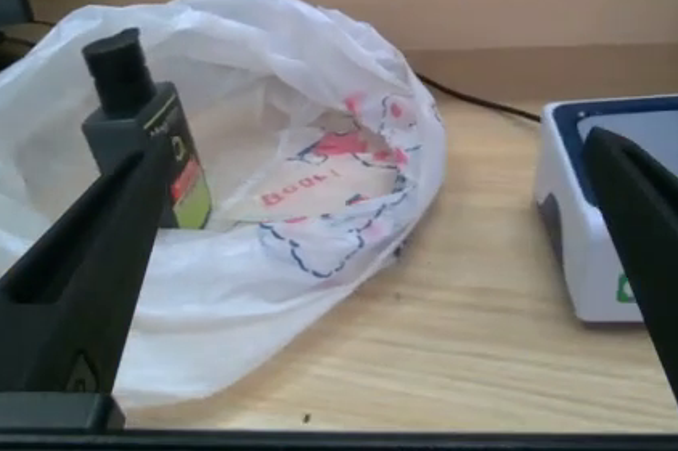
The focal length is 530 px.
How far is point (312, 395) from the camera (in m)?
0.251
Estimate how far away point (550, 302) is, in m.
0.281
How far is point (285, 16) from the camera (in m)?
0.442
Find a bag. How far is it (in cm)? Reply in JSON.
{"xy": [315, 121], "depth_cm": 46.8}
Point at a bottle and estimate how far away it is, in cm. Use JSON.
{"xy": [140, 113], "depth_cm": 30.6}
